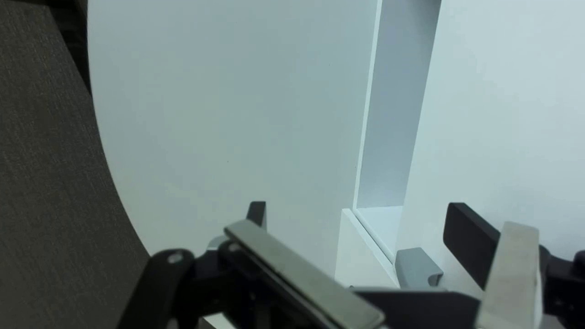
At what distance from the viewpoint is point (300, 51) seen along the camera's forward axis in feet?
1.12

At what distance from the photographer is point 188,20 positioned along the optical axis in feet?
1.04

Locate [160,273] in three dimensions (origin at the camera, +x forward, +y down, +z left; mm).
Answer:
(93, 30, 37)

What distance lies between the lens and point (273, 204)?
1.321 feet

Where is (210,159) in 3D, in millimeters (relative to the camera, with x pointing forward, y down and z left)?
(369, -7, 92)

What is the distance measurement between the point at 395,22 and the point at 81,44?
0.87m

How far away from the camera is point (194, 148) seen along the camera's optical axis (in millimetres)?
361

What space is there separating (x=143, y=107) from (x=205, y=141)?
0.07 m

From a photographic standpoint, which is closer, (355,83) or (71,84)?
(355,83)

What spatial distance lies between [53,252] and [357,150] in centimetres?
120.4

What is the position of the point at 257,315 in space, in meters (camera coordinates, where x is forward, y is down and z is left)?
(0.096, 0.042, 0.011)

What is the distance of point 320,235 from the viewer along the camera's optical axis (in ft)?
1.41

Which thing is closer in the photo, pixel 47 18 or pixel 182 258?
pixel 182 258

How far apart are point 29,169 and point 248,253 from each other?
121.4cm

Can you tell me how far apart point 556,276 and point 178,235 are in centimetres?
37.4

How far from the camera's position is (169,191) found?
14.78 inches

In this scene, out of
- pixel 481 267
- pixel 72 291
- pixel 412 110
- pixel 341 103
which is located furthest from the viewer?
pixel 72 291

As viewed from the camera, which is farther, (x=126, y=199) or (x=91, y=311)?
(x=91, y=311)

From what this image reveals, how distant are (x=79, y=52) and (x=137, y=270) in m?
0.77

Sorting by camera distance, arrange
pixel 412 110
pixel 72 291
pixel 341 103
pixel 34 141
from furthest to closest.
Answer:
pixel 72 291
pixel 34 141
pixel 341 103
pixel 412 110

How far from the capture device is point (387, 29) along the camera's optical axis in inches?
11.80

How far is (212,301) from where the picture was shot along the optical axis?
0.11m

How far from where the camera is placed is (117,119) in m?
0.34
